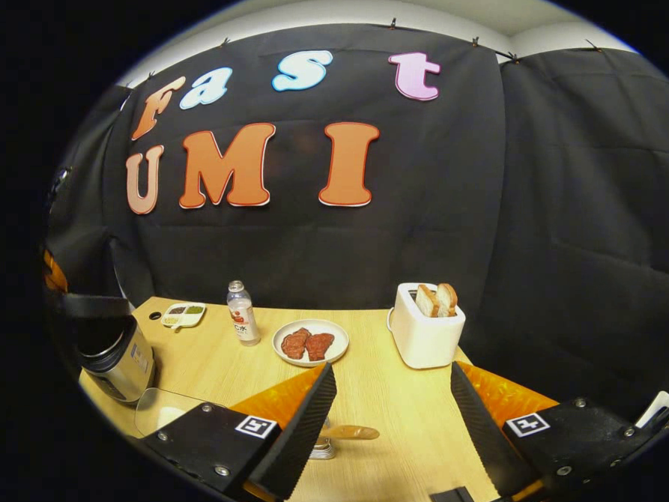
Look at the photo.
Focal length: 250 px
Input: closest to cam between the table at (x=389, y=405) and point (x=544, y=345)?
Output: The table at (x=389, y=405).
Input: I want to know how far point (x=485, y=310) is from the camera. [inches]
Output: 30.5 inches.
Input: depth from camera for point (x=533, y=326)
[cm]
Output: 53.4 centimeters.
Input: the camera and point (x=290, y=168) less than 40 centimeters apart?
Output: No.
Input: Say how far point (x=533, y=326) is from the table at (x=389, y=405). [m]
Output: 0.554 meters.
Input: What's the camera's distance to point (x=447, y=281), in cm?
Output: 81.2 centimeters.
